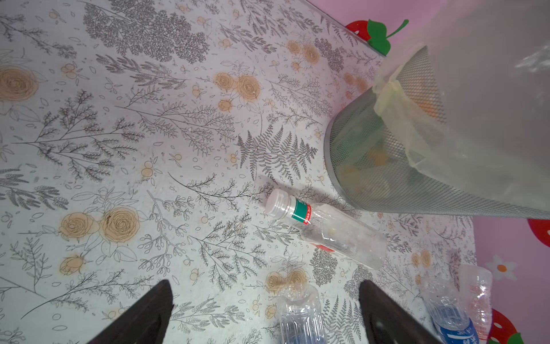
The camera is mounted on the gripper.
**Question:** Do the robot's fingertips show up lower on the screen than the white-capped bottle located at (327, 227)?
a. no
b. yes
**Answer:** b

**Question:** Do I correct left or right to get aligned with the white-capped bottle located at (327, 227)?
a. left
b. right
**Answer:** b

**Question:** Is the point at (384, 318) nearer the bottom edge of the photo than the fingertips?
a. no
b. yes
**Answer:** b

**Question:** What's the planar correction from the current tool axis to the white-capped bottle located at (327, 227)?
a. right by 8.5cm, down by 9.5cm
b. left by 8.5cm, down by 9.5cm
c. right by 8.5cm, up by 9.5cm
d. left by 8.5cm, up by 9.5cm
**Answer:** a

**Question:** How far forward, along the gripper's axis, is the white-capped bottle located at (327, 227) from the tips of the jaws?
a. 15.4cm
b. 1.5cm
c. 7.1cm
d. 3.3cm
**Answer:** a

